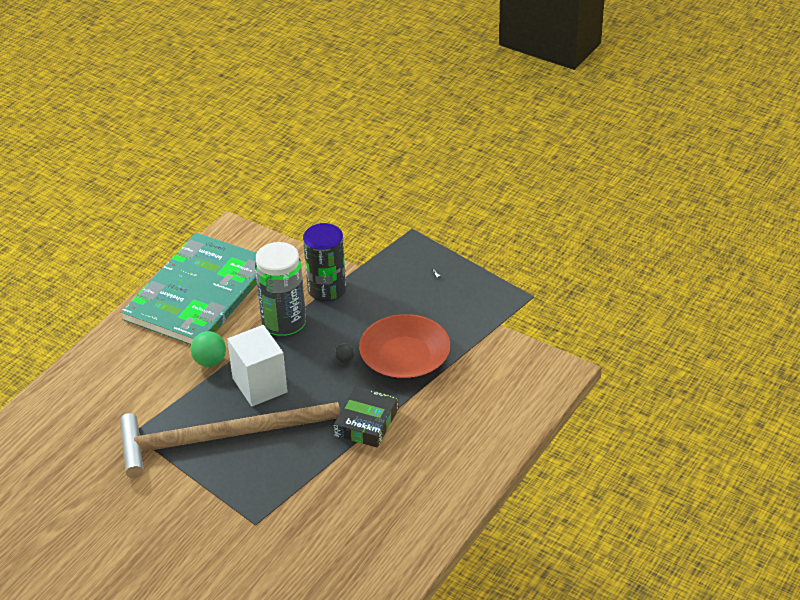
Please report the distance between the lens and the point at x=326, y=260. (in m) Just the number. 2.53
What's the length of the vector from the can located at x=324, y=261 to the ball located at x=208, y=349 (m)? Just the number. 0.24
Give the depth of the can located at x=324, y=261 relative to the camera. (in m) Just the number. 2.53
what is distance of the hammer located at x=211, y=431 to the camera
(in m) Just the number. 2.35
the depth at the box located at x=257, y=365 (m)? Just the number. 2.37
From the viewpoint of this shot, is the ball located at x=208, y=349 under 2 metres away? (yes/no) No.
